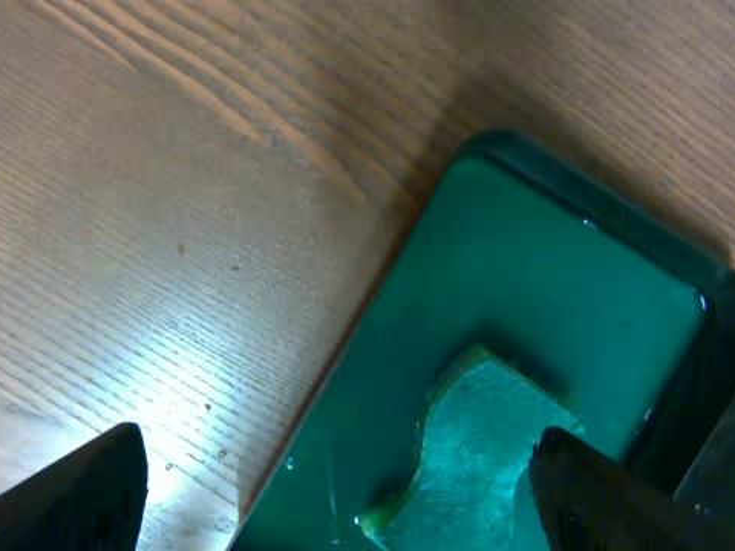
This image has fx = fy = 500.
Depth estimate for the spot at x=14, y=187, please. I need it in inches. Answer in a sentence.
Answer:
It's about 9.5 in away.
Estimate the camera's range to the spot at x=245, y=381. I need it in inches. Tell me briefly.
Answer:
10.5 in or so.
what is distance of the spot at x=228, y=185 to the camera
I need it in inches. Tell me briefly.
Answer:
Close to 10.1 in.
